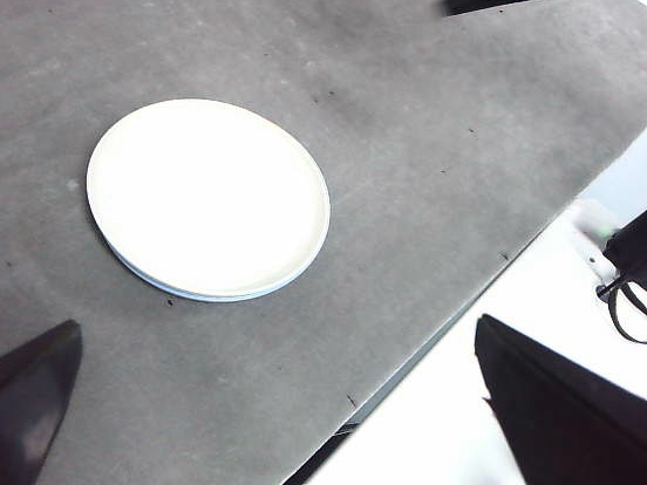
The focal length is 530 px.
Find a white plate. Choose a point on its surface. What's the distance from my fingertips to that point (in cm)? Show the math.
Where the fingertips would meet: pixel (284, 332), depth ≈ 12.3 cm
White plate: pixel (209, 198), depth ≈ 47.1 cm
Ahead = object depth − fingertip depth = 47.1 − 12.3 = 34.8 cm
Right of the fingertips ≈ -6.4 cm
Down from the fingertips ≈ -3.5 cm
Distance = √(ahead² + right² + down²) = √(34.8² + (-6.4)² + (-3.5)²) = 35.6 cm
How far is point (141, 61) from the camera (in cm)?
55.4
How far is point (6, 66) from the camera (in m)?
0.510
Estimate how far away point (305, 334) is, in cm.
43.0
